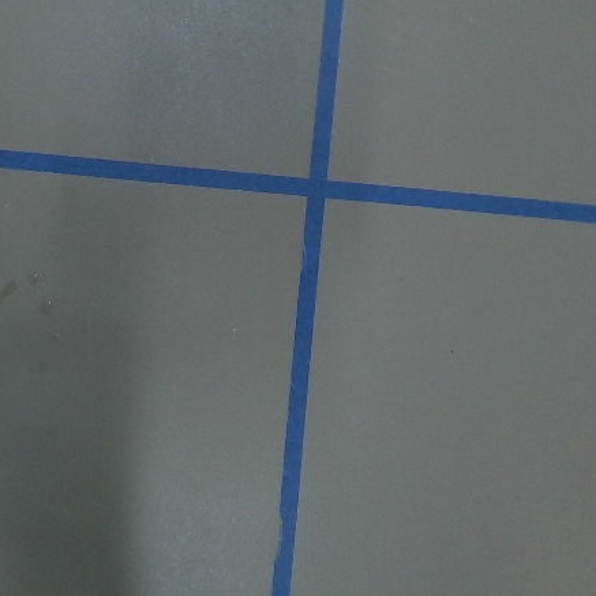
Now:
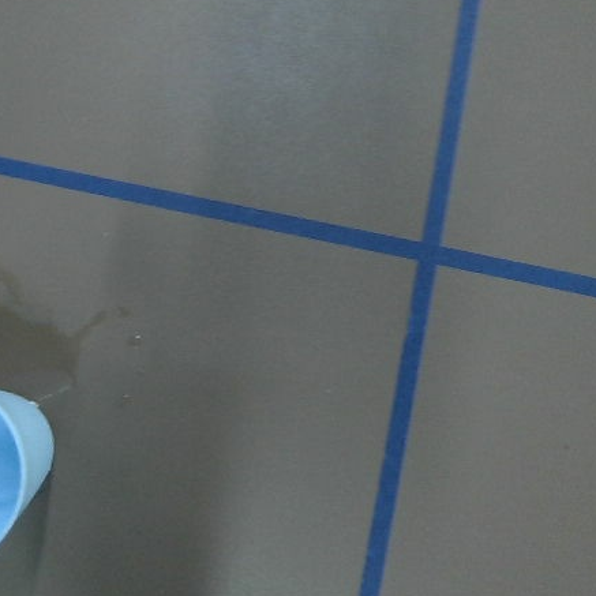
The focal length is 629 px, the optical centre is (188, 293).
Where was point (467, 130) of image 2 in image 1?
[342, 65]
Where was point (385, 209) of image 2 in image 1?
[272, 151]
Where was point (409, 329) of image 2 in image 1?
[307, 263]
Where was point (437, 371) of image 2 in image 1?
[336, 299]
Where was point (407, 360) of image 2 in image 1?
[307, 293]
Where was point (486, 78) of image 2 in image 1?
[355, 12]
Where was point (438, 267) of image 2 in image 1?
[326, 201]
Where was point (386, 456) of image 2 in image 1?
[297, 384]
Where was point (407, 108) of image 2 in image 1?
[283, 49]
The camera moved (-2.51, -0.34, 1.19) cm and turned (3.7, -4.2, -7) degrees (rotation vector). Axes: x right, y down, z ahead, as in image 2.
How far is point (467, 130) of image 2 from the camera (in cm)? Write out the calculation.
In image 1: (342, 65)
Lens distortion: small
Corrected for the turn = (342, 65) rotated by (-3.7, 4.2, 7) degrees = (413, 128)
Disparity in x = 413 - 467 = -54 px
Pixels from centre = 413 - 188 = 225 px
Depth = (focal length * move right - pixels from centre * move ahead) / disparity = (629 * (-2.51) - 225 * 1.19) / (-54) = (-1578.79 - 267.75) / (-54) = -1846.54 / (-54) = 34.2 cm
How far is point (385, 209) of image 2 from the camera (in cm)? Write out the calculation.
In image 1: (272, 151)
Lens distortion: small
Corrected for the turn = (272, 151) rotated by (-3.7, 4.2, 7) degrees = (332, 206)
Disparity in x = 332 - 385 = -53 px
Pixels from centre = 332 - 188 = 144 px
Depth = (focal length * move right - pixels from centre * move ahead) / disparity = (629 * (-2.51) - 144 * 1.19) / (-53) = (-1578.79 - 171.36) / (-53) = -1750.15 / (-53) = 33.0 cm
